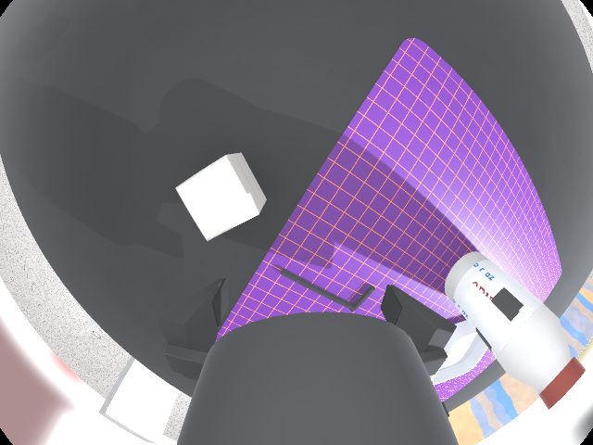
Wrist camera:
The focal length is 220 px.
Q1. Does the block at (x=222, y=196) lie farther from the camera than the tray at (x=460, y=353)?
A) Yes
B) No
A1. B

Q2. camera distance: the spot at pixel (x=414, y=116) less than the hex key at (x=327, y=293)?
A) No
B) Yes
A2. B

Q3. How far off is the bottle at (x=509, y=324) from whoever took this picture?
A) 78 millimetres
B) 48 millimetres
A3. A

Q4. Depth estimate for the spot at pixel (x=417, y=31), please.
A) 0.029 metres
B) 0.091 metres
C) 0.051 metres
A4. B

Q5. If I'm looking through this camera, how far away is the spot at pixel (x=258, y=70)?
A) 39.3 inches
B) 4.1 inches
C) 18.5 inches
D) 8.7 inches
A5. B

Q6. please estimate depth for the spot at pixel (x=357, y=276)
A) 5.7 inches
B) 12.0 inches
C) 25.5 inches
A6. A

